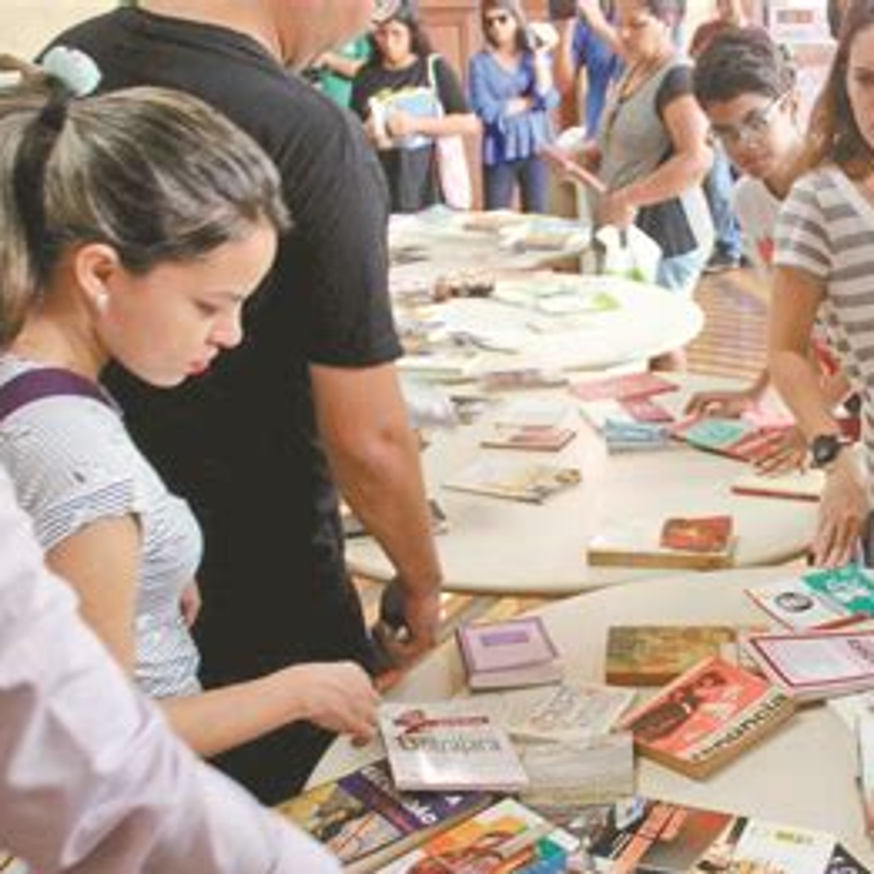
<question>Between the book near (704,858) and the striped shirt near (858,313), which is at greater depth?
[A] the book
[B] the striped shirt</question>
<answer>B</answer>
